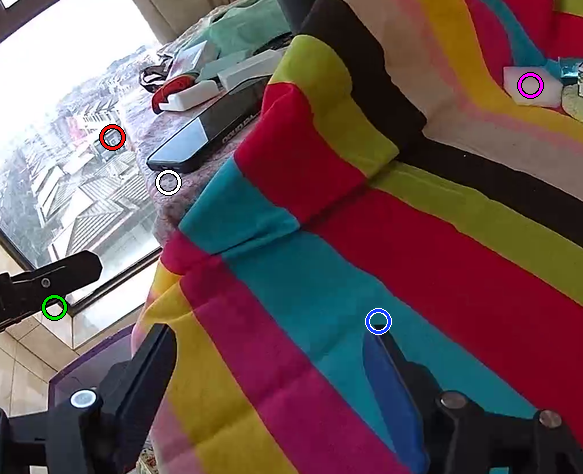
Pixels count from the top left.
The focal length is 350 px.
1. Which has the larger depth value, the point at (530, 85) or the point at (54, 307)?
point at (54, 307)
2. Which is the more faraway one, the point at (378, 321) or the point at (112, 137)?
point at (112, 137)
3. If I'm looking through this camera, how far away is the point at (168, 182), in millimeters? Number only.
277
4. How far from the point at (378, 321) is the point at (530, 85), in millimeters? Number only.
298
